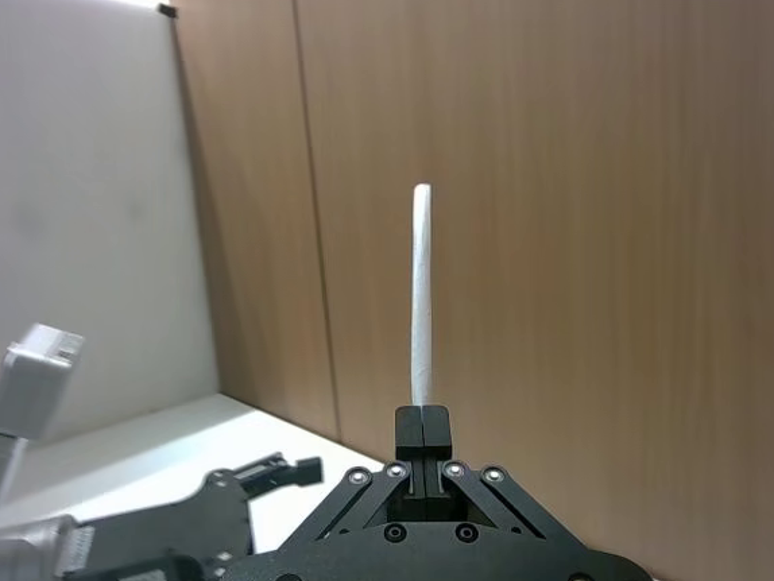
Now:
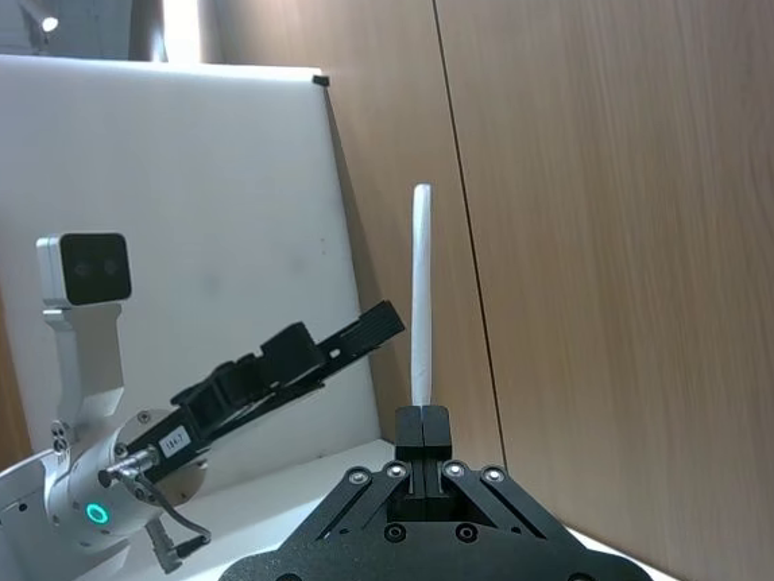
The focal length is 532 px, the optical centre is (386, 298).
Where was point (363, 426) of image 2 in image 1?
[201, 381]
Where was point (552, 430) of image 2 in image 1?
[380, 381]
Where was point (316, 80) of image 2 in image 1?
[162, 9]
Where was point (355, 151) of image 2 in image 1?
[203, 95]
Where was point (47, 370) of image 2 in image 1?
out of view
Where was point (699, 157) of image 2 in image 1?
[511, 133]
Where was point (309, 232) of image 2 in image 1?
[149, 177]
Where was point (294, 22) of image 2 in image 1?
out of view
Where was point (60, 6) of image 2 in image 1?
out of view
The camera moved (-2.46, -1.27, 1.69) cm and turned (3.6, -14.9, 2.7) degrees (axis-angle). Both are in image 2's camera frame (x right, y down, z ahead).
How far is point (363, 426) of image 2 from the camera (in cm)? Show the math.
Same point in image 1: (201, 381)
Lens distortion: small
Without the rotation = (201, 381) rotated by (-3.6, 14.9, -2.7) degrees = (350, 416)
Shift in x = 350 - 363 = -13 px
Pixels from centre = 350 - 386 = -36 px
Depth = (focal length * move right - pixels from centre * move ahead) / shift = (532 * (-2.46) - (-36) * 1.69) / (-13) = (-1308.72 - (-60.84)) / (-13) = -1247.88 / (-13) = 96.0 cm
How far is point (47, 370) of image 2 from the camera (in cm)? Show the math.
Same point in image 1: out of view, so can't triangulate
Estimated depth ≈ 74.6 cm
